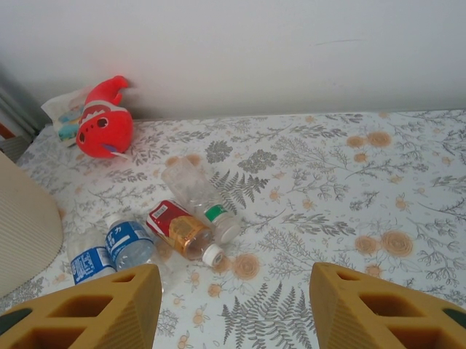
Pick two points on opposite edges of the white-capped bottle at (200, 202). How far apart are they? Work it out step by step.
True size ≈ 5.5 cm
Opposite edges: (190, 212), (215, 189)
Apparent size = sqrt((215 - 190)^2 + (212 - 189)^2) = 34 px
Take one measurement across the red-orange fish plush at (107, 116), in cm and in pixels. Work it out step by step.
True size ≈ 10.4 cm
Opposite edges: (81, 116), (131, 116)
Apparent size = 131 - 81 = 50 px
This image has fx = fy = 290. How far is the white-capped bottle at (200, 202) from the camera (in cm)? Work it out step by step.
Depth = focal length * true size / apparent size = 290 * 5.5 / 34 = 46.9 cm
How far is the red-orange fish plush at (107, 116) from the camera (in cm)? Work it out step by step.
Depth = focal length * true size / apparent size = 290 * 10.4 / 50 = 60.3 cm
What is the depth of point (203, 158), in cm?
58.5
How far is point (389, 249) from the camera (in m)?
0.398
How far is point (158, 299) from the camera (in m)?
0.094
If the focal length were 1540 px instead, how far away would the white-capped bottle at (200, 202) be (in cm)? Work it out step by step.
Depth = focal length * true size / apparent size = 1540 * 5.5 / 34 = 249.1 cm
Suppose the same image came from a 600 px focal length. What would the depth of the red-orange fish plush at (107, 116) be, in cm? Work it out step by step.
Depth = focal length * true size / apparent size = 600 * 10.4 / 50 = 124.8 cm
